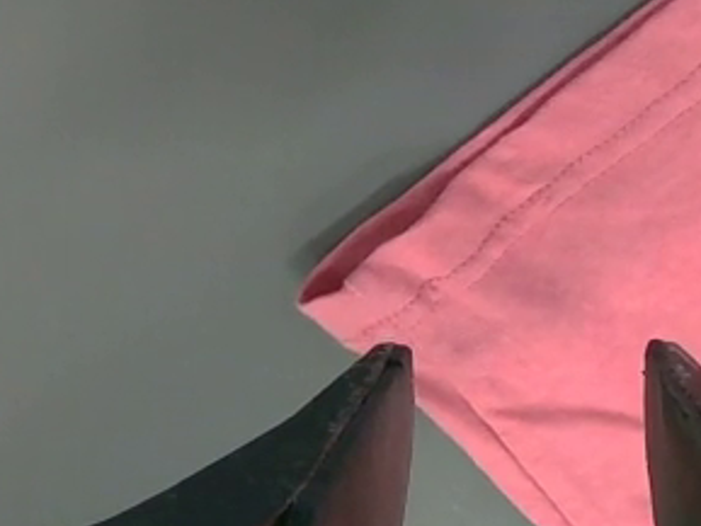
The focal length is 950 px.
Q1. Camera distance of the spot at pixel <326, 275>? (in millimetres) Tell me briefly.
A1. It's about 200 mm away.

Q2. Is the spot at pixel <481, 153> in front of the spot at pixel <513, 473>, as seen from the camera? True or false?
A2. True

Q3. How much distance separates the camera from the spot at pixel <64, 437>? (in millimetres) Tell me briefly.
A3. Close to 218 mm.

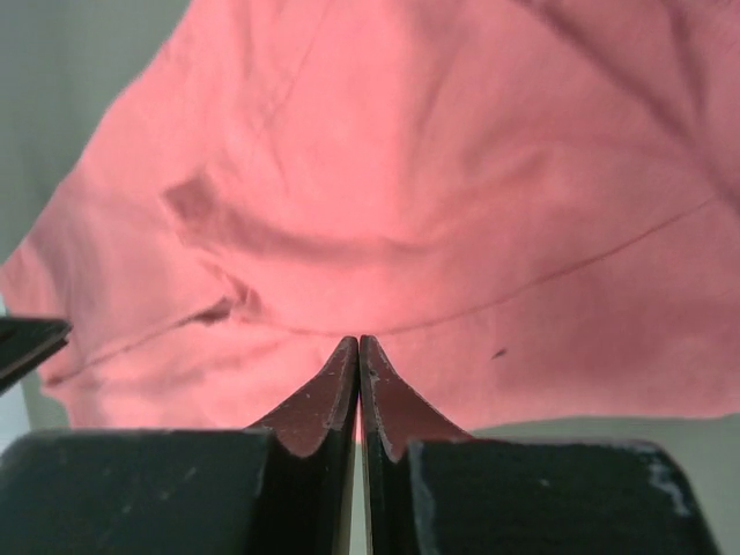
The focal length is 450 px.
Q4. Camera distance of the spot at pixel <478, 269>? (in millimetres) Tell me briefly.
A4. It's about 164 mm away.

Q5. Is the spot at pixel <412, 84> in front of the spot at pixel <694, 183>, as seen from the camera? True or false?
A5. False

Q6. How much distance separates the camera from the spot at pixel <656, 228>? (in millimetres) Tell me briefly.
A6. Close to 131 mm.

